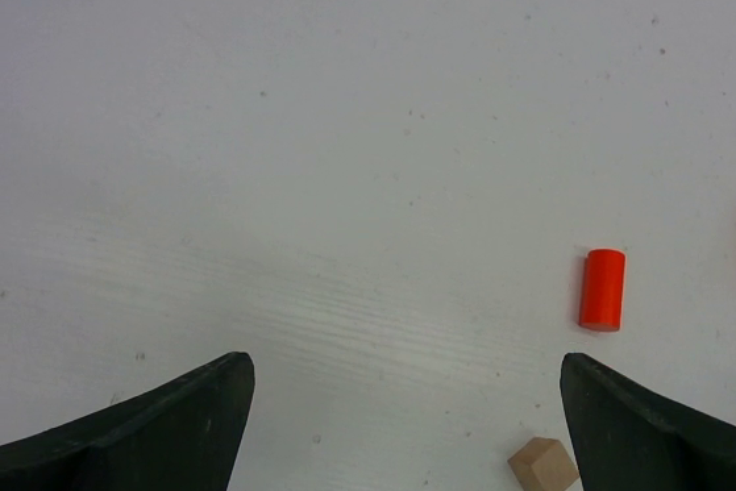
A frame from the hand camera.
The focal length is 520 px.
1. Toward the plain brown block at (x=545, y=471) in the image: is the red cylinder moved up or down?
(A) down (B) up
(A)
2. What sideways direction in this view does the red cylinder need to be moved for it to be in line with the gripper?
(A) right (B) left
(B)
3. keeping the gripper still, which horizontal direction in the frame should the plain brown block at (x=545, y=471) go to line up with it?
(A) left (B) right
(A)
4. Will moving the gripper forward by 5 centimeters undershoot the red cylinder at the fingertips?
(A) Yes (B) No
(A)
